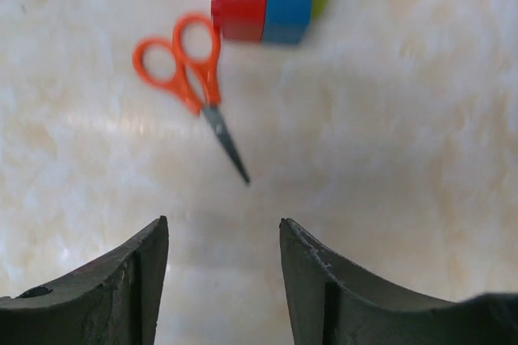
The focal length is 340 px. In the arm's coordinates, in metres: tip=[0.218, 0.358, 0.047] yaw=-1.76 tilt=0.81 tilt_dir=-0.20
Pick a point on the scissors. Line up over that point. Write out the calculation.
Scissors: at (203, 67)
Going straight down, the gripper lands at: (223, 214)
Error right in the picture ≈ -0.011 m
Error up in the picture ≈ 0.076 m
Picture right, in the arm's axes = (cos(yaw), sin(yaw)) = (cos(-1.76), sin(-1.76)) = (-0.188, -0.982)
Picture up, in the arm's axes = (-sin(yaw), cos(yaw)) = (0.982, -0.188)
Move = error right · picture right + error up · picture up = -0.011 · (-0.188, -0.982) + 0.076 · (0.982, -0.188) = (0.077, -0.003) m
Target = tip + move = (0.218, 0.358) + (0.077, -0.003) = (0.295, 0.355) m
Length of the move = √(0.077² + (-0.003)²) = 0.077 m
Lined up before moving (within 0.02 m)? 0.077 ≥ 0.02, so no
